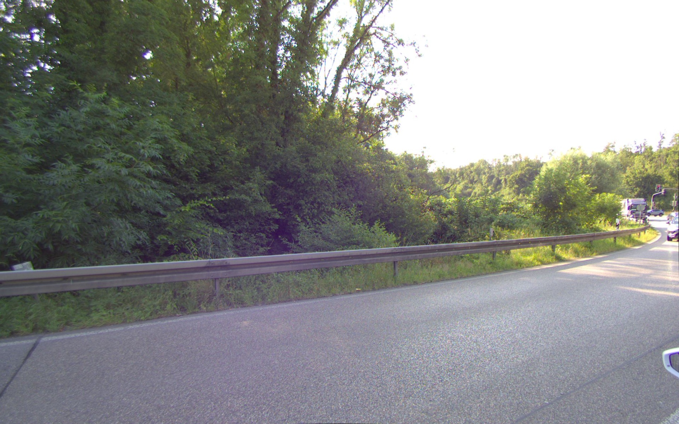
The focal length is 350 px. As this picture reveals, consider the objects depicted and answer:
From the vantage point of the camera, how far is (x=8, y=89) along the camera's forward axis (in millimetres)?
7273

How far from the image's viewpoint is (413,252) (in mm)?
8208

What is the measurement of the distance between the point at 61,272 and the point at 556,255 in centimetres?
1381

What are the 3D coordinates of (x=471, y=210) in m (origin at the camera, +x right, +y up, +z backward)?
(8.58, 0.24, -23.05)

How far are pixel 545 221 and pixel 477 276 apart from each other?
12877 mm

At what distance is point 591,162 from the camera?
140 feet

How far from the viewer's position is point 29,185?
5.52 meters

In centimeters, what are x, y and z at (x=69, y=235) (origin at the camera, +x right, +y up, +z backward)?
(-427, -32, -546)

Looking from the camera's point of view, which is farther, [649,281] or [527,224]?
[527,224]

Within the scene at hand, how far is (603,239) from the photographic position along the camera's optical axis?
57.7 feet

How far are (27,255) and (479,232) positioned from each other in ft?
60.9

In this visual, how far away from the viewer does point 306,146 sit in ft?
54.6

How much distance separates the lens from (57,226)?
5.17 meters

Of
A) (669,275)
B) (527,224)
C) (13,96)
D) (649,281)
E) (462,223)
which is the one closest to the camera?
(13,96)

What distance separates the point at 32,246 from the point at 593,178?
173 ft

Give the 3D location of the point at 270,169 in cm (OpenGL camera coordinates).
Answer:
(-343, 209, -1666)

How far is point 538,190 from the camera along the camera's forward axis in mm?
19555

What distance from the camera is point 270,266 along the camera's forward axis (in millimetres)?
6219

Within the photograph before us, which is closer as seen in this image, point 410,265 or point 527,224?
point 410,265

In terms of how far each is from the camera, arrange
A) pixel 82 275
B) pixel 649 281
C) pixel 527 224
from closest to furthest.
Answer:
pixel 82 275
pixel 649 281
pixel 527 224

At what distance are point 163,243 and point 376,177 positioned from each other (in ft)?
35.3

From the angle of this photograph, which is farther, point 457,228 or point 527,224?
point 457,228

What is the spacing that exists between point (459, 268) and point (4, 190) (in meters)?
9.11
